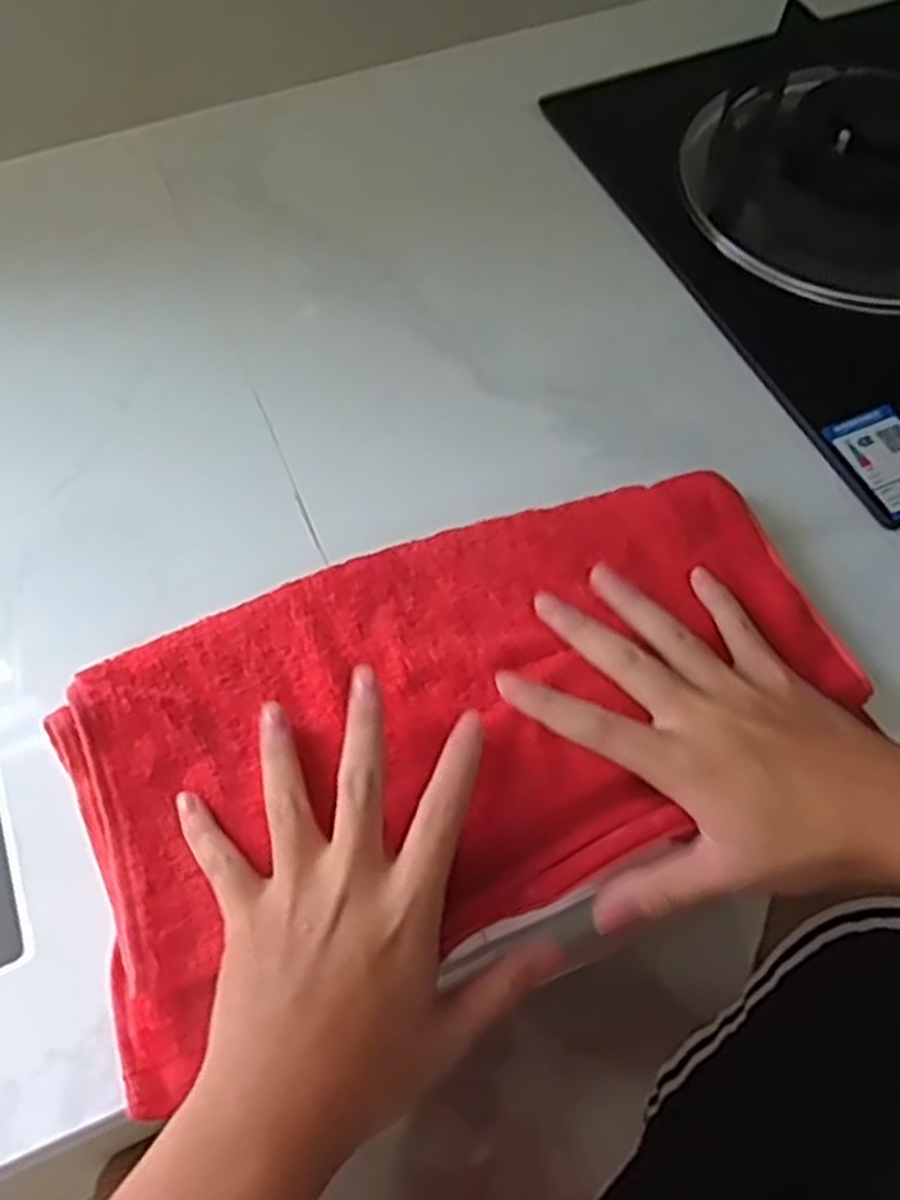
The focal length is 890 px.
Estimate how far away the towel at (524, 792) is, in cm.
40.1
